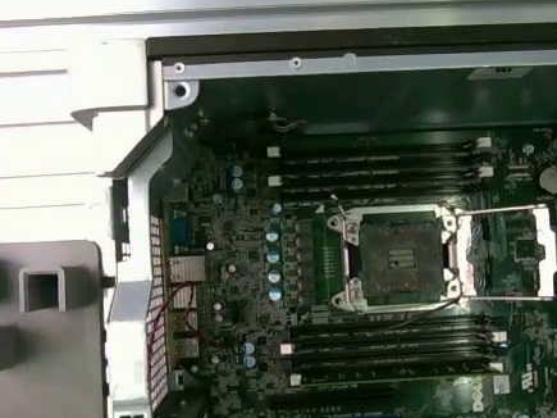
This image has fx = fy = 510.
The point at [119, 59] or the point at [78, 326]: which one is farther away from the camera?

point at [78, 326]

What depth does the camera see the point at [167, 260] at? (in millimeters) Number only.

331

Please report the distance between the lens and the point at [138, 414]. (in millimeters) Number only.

204

